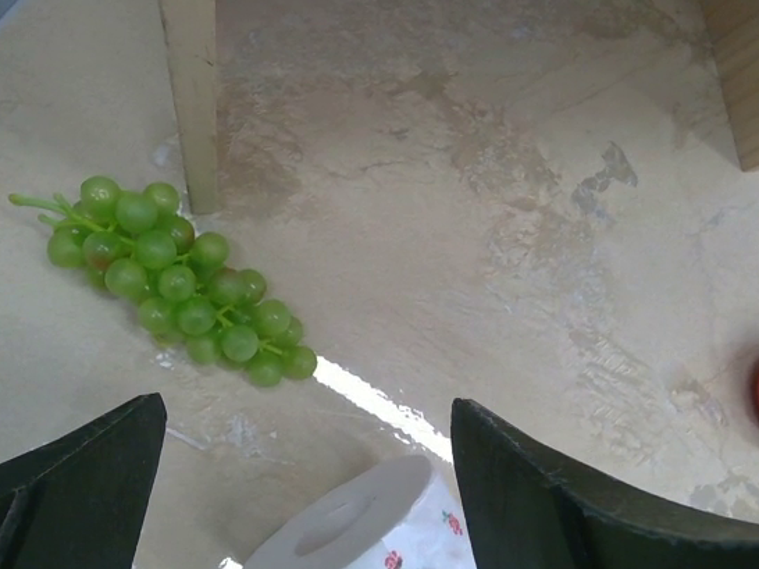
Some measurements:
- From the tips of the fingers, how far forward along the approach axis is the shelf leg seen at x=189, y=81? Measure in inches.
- 3.6in
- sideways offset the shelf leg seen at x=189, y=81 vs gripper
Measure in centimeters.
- 3.8cm to the left
